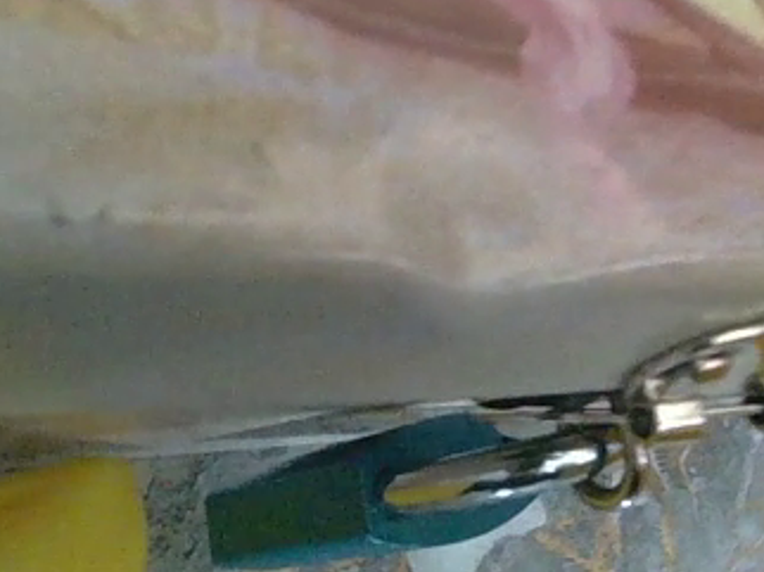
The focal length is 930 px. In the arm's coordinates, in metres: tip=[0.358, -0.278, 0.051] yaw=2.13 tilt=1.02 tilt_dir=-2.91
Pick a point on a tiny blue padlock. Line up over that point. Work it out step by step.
Tiny blue padlock: at (333, 497)
Where the gripper would land: (494, 510)
Gap right in the image ≈ -0.017 m
Gap up in the image ≈ 0.000 m
Image right, in the arm's axes = (cos(yaw), sin(yaw)) = (cos(2.13), sin(2.13)) = (-0.531, 0.848)
Image up, in the arm's axes = (-sin(yaw), cos(yaw)) = (-0.848, -0.531)
Move = gap right × image right + gap up × image up = -0.017 × (-0.531, 0.848) + 0.000 × (-0.848, -0.531) = (0.009, -0.014) m
Target = tip + move = (0.358, -0.278) + (0.009, -0.014) = (0.367, -0.292) m
Length of the move = √(0.009² + (-0.014)²) = 0.017 m
Lined up to begin with (within 0.02 m)? 0.017 < 0.02, so yes
